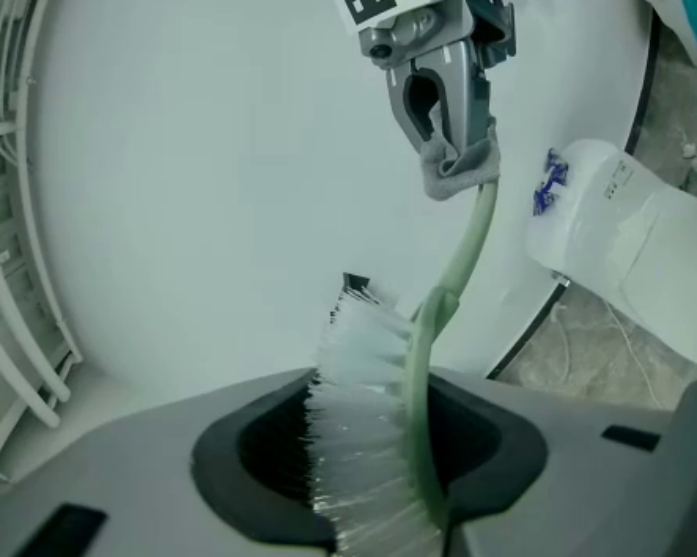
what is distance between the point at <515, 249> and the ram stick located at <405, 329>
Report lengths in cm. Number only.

not in this picture

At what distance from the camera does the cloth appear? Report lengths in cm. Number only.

15.3

